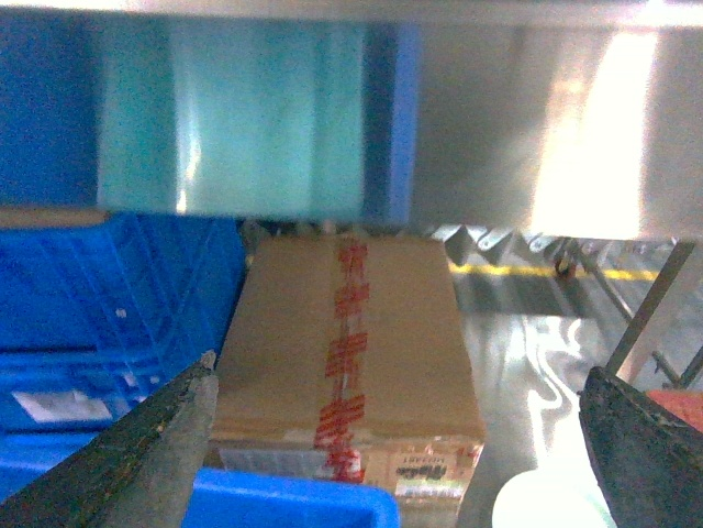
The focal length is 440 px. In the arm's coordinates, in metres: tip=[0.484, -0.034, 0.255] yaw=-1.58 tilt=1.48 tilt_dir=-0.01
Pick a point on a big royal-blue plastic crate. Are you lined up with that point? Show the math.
Big royal-blue plastic crate: pixel (113, 305)
Going straight down, the gripper lands: below the picture
Gap right in the picture ~ -0.261 m
Gap up in the picture ~ 0.267 m
Picture right, in the arm's axes = (cos(yaw), sin(yaw)) = (cos(-1.58), sin(-1.58)) = (-0.009, -1.000)
Picture up, in the arm's axes = (-sin(yaw), cos(yaw)) = (1.000, -0.009)
Move = gap right * picture right + gap up * picture up = -0.261 * (-0.009, -1.000) + 0.267 * (1.000, -0.009) = (0.269, 0.259) m
New position = tip + move = (0.484, -0.034) + (0.269, 0.259) = (0.753, 0.225) m
Distance to move = sqrt(0.269**2 + 0.259**2) = 0.373 m
Lined up (within 0.02 m)? 0.373 >= 0.02, so no
